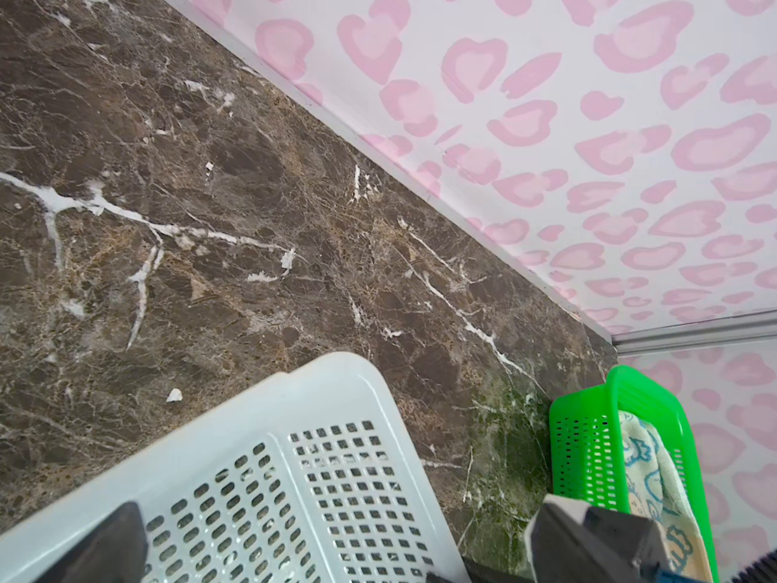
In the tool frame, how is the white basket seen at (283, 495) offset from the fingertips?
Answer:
Left by 1.4 in, down by 7.1 in, forward by 6.0 in
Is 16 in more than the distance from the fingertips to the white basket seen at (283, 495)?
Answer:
Yes
